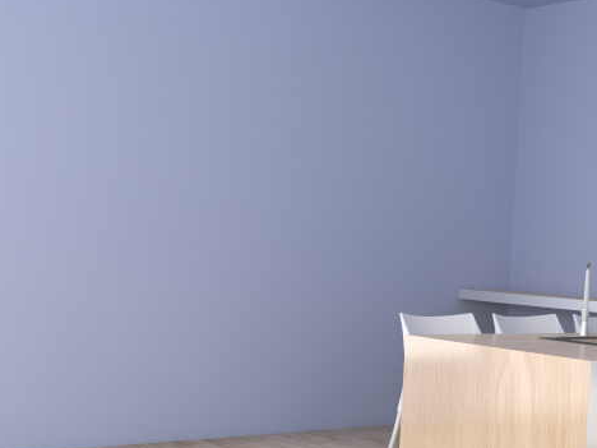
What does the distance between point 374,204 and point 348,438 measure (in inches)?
55.1

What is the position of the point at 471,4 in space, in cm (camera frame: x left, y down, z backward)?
(-109, -138, -715)

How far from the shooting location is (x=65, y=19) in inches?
222

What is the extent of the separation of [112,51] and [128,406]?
1777 mm

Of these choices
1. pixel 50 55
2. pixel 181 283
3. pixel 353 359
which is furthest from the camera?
pixel 353 359

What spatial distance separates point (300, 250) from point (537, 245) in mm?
1718

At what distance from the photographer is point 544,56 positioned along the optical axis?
286 inches

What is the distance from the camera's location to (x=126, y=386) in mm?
5836

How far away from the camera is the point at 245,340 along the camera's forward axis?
6.23 meters

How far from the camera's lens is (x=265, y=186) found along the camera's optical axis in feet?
20.7

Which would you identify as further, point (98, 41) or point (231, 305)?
point (231, 305)

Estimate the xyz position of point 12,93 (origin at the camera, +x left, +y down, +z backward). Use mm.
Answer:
(1321, -599, -5492)

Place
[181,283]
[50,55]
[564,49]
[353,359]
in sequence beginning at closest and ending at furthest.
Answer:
[50,55] → [181,283] → [353,359] → [564,49]

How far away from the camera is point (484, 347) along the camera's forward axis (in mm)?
4279

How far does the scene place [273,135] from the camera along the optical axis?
632cm

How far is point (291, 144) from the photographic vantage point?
639cm

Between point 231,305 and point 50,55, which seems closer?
point 50,55

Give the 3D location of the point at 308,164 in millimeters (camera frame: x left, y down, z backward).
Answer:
(-58, -337, -6456)

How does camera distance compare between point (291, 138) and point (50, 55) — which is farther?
point (291, 138)

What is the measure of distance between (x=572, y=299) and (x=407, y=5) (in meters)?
2.02

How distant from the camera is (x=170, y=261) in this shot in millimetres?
5969

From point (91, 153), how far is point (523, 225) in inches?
117

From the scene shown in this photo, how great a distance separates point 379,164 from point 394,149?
0.15m
